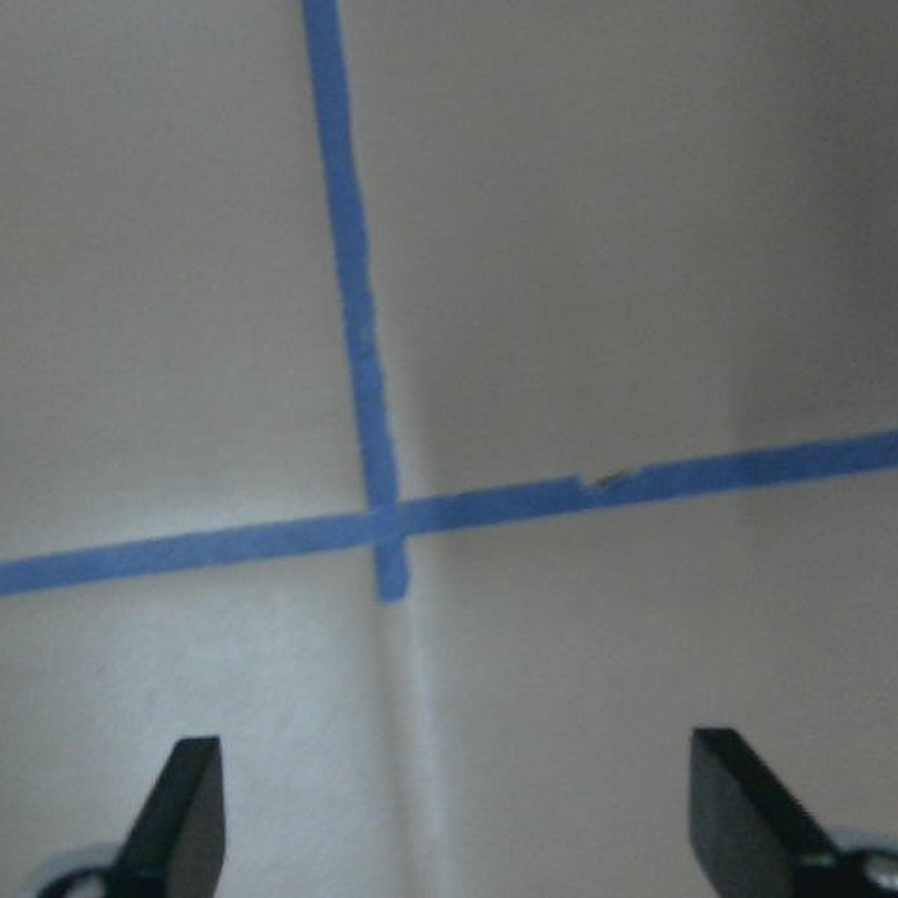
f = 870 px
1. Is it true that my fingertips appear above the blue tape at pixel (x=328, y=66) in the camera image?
no
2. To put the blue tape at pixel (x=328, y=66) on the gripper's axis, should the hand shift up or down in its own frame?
up
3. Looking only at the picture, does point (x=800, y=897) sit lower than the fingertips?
yes
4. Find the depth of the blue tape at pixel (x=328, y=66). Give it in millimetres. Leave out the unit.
243
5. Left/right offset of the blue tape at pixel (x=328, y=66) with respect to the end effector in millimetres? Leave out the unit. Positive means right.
-29
